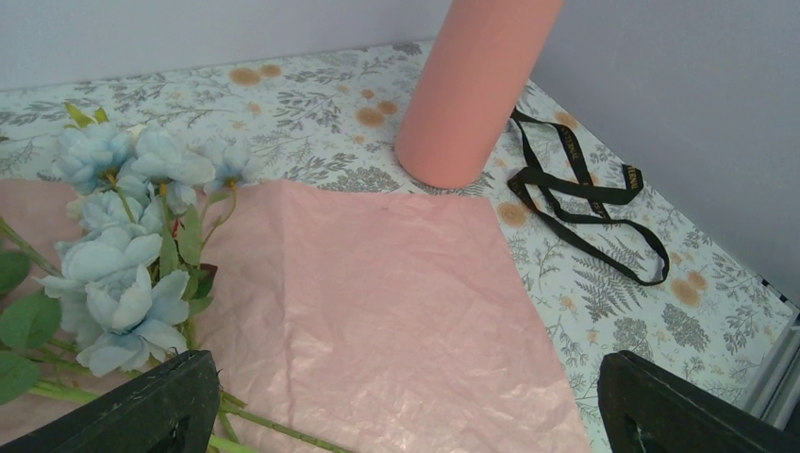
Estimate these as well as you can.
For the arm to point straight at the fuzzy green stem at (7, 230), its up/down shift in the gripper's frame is 2.5 inches down.
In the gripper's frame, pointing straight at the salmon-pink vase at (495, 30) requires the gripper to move up.
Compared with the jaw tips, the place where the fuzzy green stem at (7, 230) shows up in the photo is higher.
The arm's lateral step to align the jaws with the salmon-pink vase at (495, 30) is 3.1 inches right.
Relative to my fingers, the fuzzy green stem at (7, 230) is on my left.
